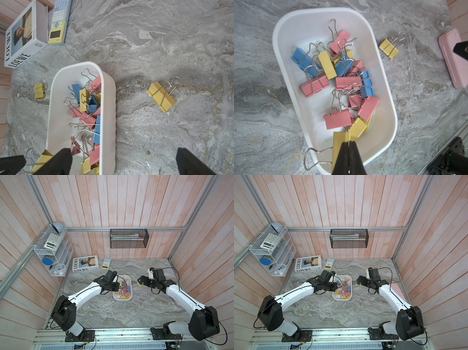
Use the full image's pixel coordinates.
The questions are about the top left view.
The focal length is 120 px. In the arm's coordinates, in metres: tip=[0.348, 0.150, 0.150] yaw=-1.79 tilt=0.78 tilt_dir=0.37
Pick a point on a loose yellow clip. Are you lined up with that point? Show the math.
Loose yellow clip: at (160, 96)
Going straight down, the gripper lands at: (161, 128)
Gap right in the picture ≈ 0.004 m
Gap up in the picture ≈ 0.055 m
Picture right, in the arm's axes = (cos(yaw), sin(yaw)) = (cos(-1.79), sin(-1.79)) = (-0.217, -0.976)
Picture up, in the arm's axes = (-sin(yaw), cos(yaw)) = (0.976, -0.217)
Move = gap right × picture right + gap up × picture up = 0.004 × (-0.217, -0.976) + 0.055 × (0.976, -0.217) = (0.053, -0.016) m
New position = tip + move = (0.348, 0.150) + (0.053, -0.016) = (0.401, 0.134) m
Length of the move = √(0.053² + (-0.016)²) = 0.055 m
Lined up (within 0.02 m)? 0.055 ≥ 0.02, so no
